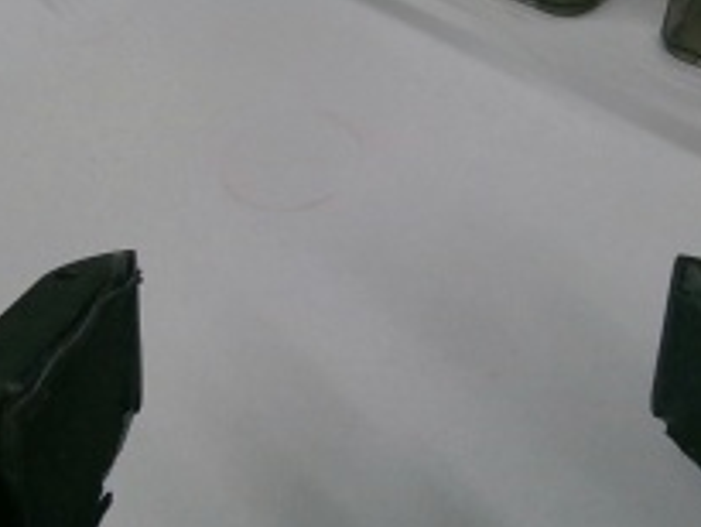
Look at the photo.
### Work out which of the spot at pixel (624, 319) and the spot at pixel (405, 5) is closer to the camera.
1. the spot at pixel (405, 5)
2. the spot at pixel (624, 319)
2

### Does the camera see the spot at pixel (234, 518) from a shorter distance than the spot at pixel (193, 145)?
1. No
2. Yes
2

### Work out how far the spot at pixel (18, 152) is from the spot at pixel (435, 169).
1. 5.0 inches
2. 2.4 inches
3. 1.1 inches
1

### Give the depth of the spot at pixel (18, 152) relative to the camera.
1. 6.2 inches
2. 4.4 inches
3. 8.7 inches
3

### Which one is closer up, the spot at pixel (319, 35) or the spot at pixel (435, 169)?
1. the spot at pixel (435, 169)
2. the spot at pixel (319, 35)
1

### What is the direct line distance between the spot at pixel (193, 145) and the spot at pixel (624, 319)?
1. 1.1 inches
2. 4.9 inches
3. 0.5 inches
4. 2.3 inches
2

